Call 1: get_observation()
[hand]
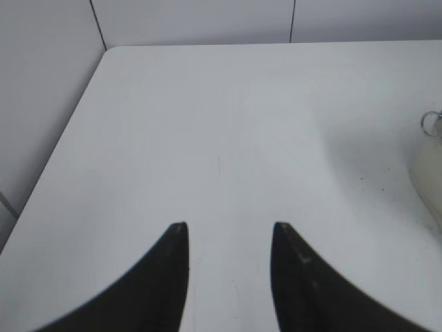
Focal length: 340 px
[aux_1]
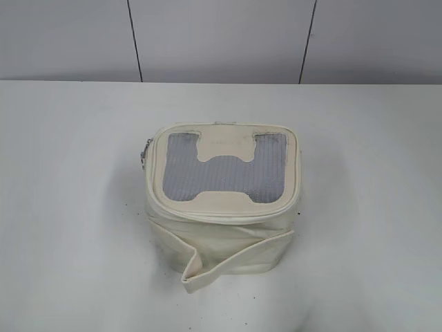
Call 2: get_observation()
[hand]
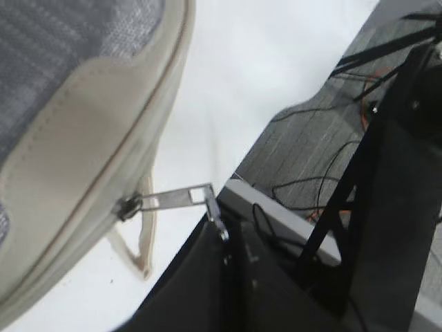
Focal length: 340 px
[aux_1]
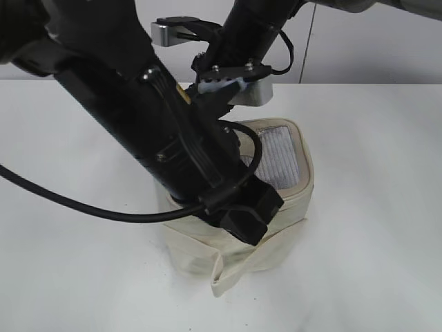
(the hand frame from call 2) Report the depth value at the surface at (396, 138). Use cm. around 37.6 centimeters
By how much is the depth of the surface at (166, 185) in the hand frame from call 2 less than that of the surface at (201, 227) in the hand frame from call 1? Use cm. 12.6 centimeters
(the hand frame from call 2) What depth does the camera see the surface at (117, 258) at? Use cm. around 26.3 centimeters
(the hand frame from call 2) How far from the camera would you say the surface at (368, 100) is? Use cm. around 158.9 centimeters
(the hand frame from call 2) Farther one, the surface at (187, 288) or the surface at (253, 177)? the surface at (253, 177)
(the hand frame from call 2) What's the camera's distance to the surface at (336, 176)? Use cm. around 150.1 centimeters
